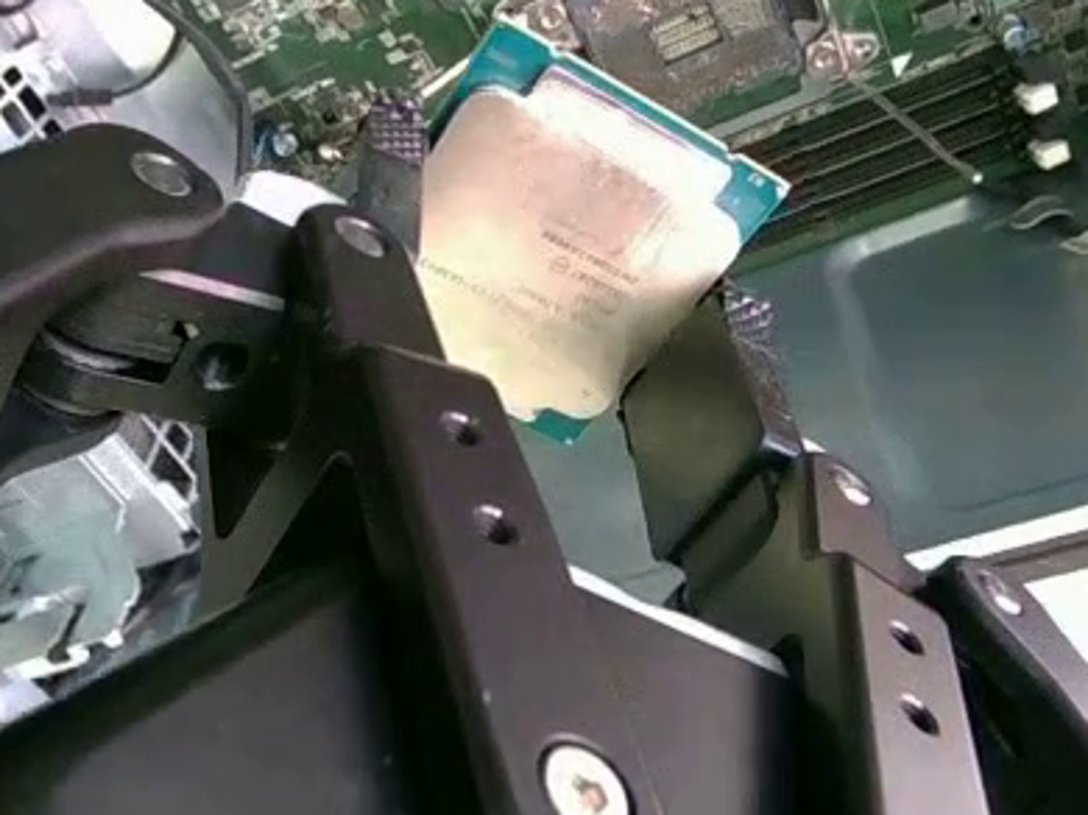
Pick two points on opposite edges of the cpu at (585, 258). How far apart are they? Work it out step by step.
Physical span ≈ 4.1 cm
Edges: (425, 162), (681, 317)
Span in the image = sqrt((681 - 425)^2 + (317 - 162)^2) = 299 px
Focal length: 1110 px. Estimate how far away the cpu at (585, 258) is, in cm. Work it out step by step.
Depth = focal length * physical span / span in the image = 1110 * 4.1 / 299 = 15.2 cm
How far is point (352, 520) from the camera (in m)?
0.088
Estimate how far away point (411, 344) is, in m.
0.098
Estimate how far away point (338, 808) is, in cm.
6.2
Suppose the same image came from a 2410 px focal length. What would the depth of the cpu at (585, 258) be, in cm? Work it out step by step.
Depth = focal length * physical span / span in the image = 2410 * 4.1 / 299 = 33.0 cm
